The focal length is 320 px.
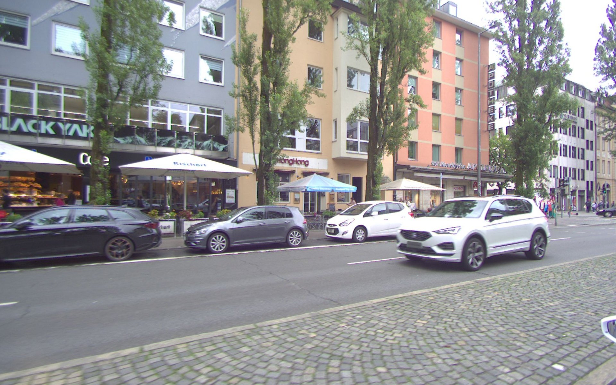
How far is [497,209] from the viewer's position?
7723 millimetres

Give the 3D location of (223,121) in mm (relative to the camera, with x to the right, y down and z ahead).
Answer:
(-4551, -3668, 16528)

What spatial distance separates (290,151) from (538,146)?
20.8 meters

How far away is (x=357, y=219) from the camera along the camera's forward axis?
1230 cm

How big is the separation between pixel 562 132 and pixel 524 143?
3129 cm

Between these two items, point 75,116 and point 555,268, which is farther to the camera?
point 75,116

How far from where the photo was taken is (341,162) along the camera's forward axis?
25.2 meters

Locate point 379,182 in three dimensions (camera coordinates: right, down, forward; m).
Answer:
(4.99, -0.86, 22.89)

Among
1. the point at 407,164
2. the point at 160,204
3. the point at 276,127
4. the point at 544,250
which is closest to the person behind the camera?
the point at 544,250

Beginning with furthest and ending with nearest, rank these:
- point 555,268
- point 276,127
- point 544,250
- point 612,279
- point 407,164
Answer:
1. point 407,164
2. point 276,127
3. point 544,250
4. point 555,268
5. point 612,279

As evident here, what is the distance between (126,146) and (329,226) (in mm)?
11717

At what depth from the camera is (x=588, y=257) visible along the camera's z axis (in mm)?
7360

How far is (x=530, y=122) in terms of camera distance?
26644 millimetres

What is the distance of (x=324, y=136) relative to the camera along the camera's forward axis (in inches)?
960

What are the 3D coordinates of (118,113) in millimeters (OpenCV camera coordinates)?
(-7680, -3139, 12616)

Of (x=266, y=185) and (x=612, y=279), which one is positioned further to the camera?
(x=266, y=185)

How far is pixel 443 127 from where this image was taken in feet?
101

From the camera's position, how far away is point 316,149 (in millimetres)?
24133

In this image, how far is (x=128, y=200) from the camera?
60.1 ft

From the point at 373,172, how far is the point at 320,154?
5903mm

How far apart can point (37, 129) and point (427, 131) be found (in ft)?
92.9

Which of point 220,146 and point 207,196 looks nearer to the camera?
point 220,146

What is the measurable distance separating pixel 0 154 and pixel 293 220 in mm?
10167
